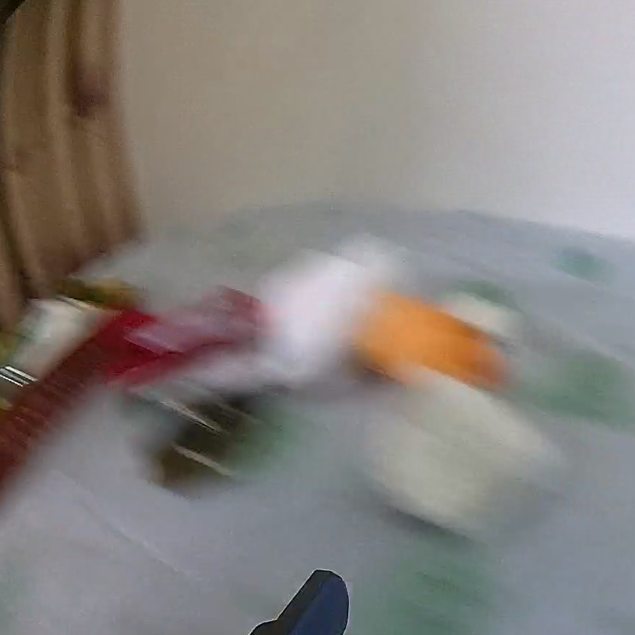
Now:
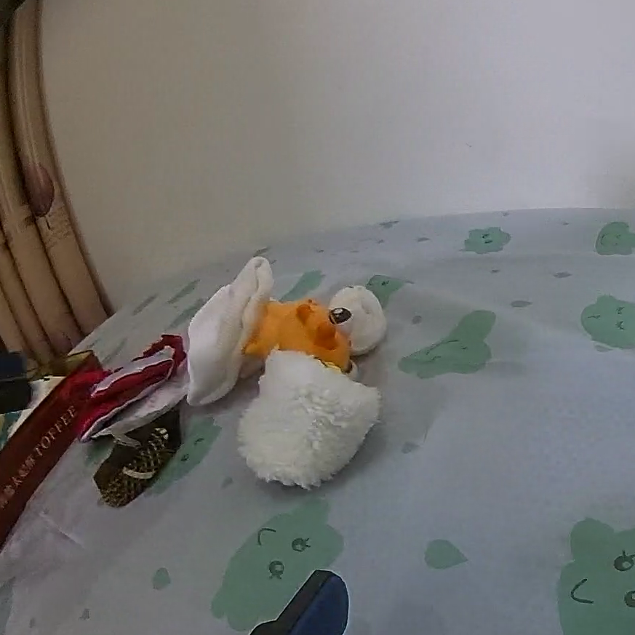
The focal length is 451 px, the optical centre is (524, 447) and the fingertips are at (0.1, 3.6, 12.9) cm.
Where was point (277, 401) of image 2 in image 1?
[428, 429]
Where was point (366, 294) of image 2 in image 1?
[508, 315]
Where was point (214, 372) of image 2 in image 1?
[315, 360]
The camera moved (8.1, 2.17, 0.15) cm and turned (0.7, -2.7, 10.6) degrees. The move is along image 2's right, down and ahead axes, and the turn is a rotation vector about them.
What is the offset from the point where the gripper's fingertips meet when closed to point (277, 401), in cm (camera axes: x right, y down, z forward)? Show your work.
Same point in image 1: (428, 429)
Lens distortion: too large to triangulate
Depth by eye ≈ 17.5 cm
Right of the camera ≈ -10.8 cm
Down from the camera ≈ -2.0 cm
From the fingertips = (right, down, depth) − fingertips = (-10.8, -2.0, 17.5) − (0.1, 3.6, 12.9) = (-10.9, -5.6, 4.6) cm
Would the fingertips close on that exact spot? no
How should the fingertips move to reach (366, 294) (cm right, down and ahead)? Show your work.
Same point in image 1: (508, 315)
Lens distortion: too large to triangulate
Depth by eye ≈ 25.5 cm
Right of the camera ≈ -9.7 cm
Down from the camera ≈ -9.5 cm
From the fingertips = (right, down, depth) − fingertips = (-9.7, -9.5, 25.5) − (0.1, 3.6, 12.9) = (-9.8, -13.1, 12.6) cm
Would the fingertips close on that exact spot? no
